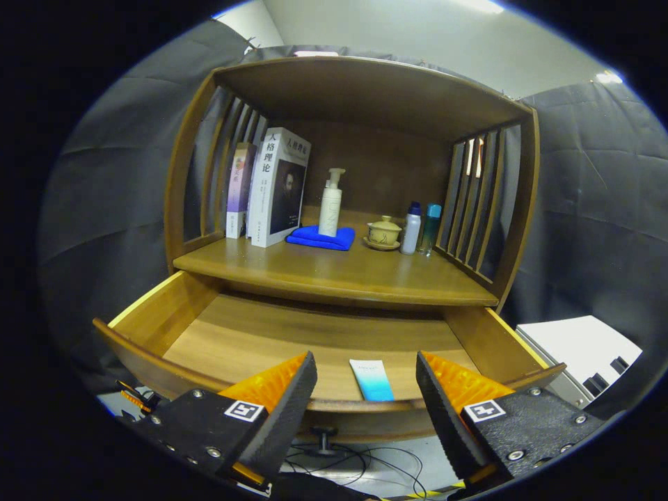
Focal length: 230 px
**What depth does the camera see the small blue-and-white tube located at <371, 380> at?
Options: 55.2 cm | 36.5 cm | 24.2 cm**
24.2 cm

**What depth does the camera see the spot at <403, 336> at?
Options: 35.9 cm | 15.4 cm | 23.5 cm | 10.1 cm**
35.9 cm

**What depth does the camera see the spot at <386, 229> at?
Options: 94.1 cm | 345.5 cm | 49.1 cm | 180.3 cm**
49.1 cm

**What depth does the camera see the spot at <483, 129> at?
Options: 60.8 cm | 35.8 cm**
35.8 cm

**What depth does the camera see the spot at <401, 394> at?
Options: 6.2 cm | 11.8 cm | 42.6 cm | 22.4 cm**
22.4 cm

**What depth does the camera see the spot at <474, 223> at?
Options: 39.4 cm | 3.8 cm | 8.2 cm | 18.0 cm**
39.4 cm

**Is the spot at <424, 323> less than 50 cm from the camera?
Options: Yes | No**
Yes

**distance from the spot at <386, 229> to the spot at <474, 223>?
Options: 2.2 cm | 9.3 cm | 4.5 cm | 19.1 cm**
19.1 cm

